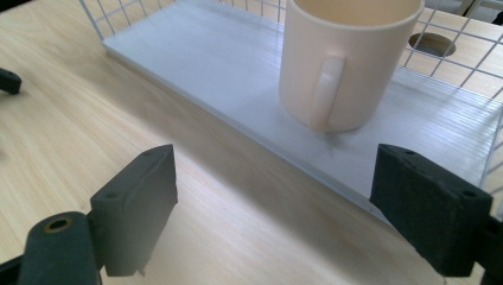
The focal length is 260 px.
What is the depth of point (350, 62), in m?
0.151
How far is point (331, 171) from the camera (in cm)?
18.7
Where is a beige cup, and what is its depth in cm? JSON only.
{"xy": [346, 35], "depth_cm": 13.9}
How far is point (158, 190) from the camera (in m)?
0.083
